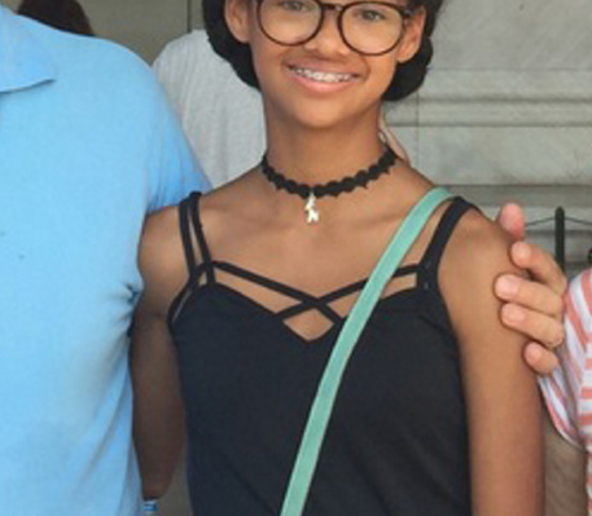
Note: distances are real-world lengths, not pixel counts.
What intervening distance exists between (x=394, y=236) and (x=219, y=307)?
215 millimetres

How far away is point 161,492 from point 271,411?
0.53 m

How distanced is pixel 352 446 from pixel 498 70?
7182mm

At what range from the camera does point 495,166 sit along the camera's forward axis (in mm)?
8763

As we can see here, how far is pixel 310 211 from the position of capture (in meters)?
2.01

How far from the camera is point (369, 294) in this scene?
74.0 inches

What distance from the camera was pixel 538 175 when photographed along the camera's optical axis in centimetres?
878

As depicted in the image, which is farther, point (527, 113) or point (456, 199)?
point (527, 113)

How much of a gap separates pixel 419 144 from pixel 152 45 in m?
4.61

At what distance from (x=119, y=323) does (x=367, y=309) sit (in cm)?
30

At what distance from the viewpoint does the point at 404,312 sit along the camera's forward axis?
1.88 meters

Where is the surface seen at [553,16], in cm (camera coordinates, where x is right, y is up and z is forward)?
(133, 125, 889)

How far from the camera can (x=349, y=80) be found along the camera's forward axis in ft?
6.49

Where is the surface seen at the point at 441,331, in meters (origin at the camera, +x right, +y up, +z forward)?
(0.16, -0.08, 1.88)

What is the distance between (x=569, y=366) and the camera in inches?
76.8

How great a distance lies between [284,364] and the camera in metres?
1.89

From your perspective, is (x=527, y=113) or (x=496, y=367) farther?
(x=527, y=113)

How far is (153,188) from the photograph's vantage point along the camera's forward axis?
6.90ft

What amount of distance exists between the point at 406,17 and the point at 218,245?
347mm

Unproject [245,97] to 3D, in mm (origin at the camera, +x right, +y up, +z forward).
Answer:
(-132, 420, 4537)
